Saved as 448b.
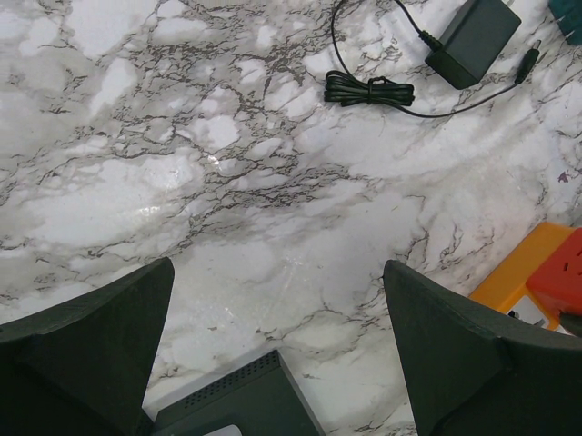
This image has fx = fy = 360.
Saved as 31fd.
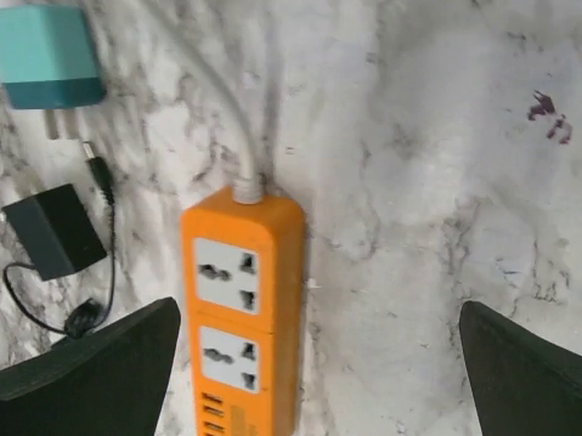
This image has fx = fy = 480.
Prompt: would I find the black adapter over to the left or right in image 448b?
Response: right

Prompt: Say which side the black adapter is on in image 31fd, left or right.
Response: left

